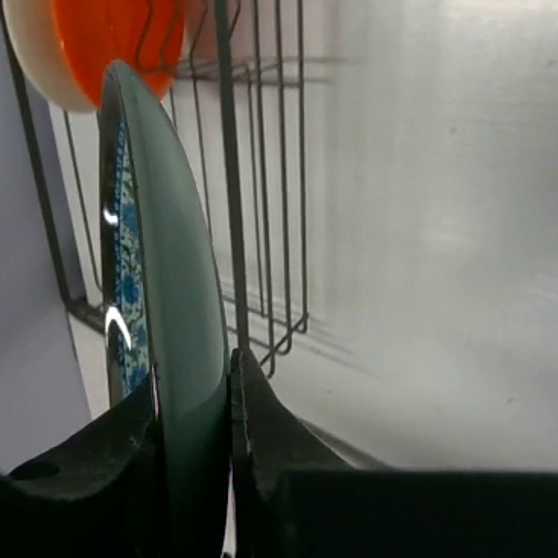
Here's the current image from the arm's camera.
Must the jaws be moved left so they line up with the orange plate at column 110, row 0? True or false? true
Along the approach vector, what's the offset from the TCP to the orange plate (m)? Roughly is fine. 0.30
